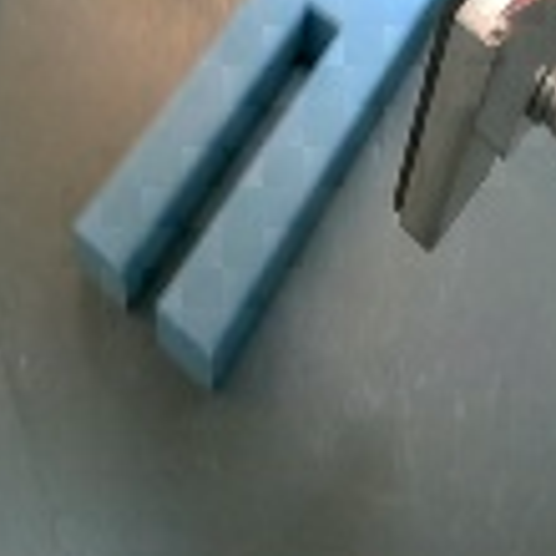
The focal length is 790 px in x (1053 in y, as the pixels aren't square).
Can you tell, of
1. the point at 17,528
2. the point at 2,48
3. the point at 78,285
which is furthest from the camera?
the point at 2,48

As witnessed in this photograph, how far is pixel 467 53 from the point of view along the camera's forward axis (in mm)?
109

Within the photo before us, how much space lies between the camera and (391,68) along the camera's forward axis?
20.0cm

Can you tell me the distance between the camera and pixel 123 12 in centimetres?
21.7

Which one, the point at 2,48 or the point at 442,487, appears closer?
the point at 442,487

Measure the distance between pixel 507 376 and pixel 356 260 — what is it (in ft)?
0.129

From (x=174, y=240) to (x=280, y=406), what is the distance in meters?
0.040

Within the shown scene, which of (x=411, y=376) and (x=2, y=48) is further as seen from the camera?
(x=2, y=48)

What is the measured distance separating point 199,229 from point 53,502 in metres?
0.058

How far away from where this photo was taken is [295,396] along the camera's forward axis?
18.1 centimetres

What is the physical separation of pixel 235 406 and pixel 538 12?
100 millimetres

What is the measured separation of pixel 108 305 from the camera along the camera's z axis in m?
0.185

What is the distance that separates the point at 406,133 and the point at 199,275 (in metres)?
0.069

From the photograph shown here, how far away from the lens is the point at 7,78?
20.6 centimetres

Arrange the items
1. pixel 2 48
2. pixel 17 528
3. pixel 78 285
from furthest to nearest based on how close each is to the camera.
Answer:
pixel 2 48
pixel 78 285
pixel 17 528

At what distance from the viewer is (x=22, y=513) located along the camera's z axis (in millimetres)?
166

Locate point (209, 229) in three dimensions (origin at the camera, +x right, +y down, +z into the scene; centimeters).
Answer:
(-1.5, -0.8, 17.7)

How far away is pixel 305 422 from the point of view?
17.9 cm

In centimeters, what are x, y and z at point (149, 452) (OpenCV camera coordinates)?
(-2.8, 2.8, 17.3)

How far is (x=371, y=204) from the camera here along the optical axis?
20.0 centimetres

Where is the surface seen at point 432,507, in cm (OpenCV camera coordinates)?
(3.2, 3.6, 17.5)

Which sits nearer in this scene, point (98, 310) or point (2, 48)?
point (98, 310)
